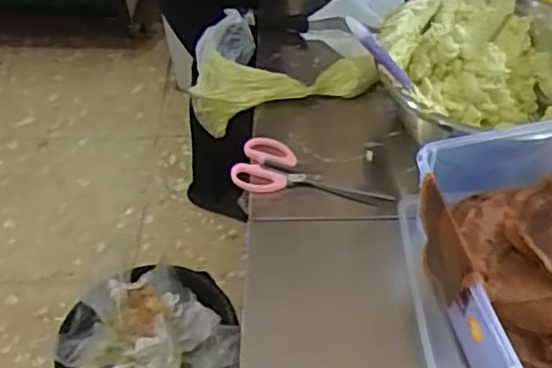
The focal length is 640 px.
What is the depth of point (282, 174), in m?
0.801
